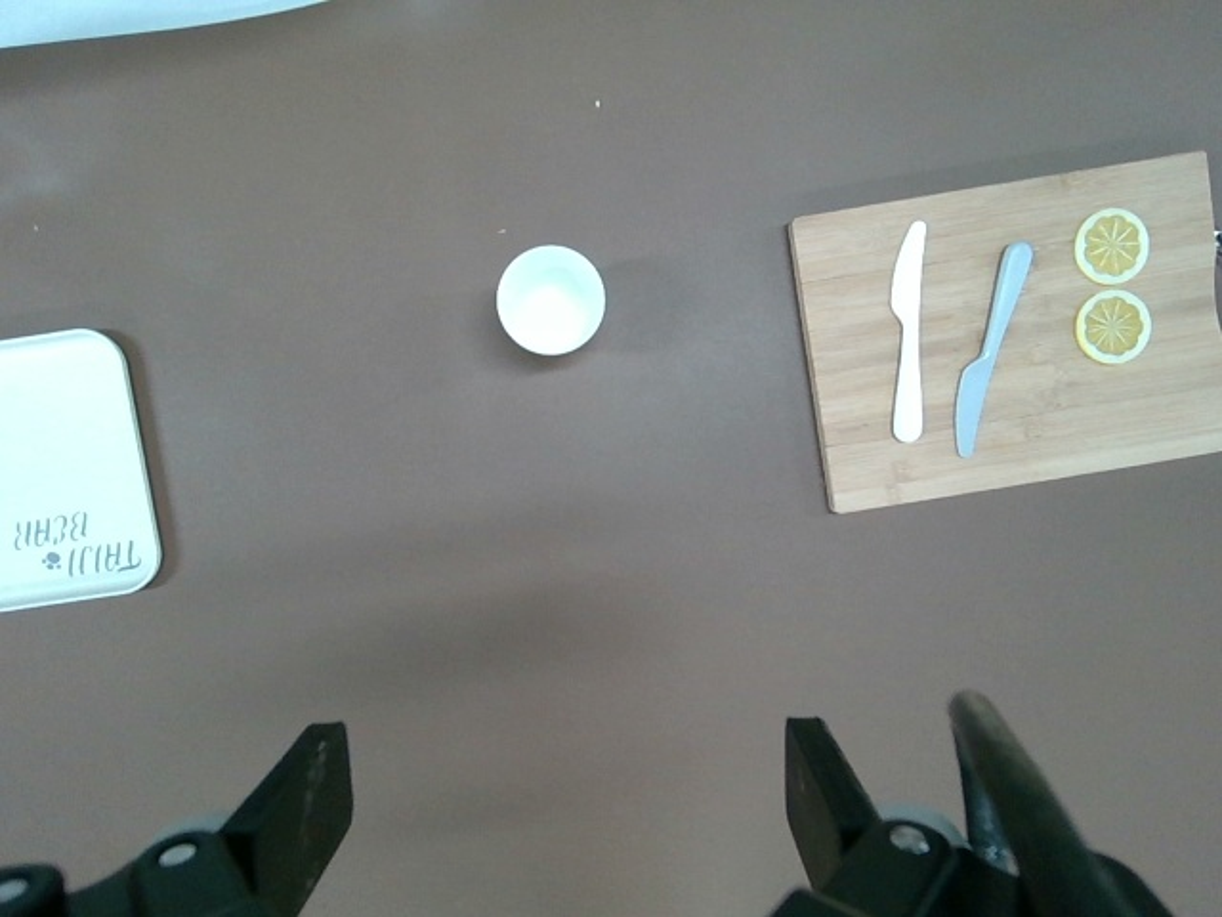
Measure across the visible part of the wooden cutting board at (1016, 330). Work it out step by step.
Actual size: about 23.7 cm
Edge pixels: (994, 187), (1041, 481)
Apparent size = sqrt((1041 - 994)^2 + (481 - 187)^2) = 298 px
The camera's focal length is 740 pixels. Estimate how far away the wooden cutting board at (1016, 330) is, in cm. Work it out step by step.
Depth = focal length * actual size / apparent size = 740 * 23.7 / 298 = 58.9 cm
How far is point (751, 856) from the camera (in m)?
0.62
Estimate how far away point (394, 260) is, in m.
0.60
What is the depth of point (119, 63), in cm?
59.5
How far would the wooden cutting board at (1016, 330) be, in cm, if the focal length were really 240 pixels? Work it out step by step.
Depth = focal length * actual size / apparent size = 240 * 23.7 / 298 = 19.1 cm
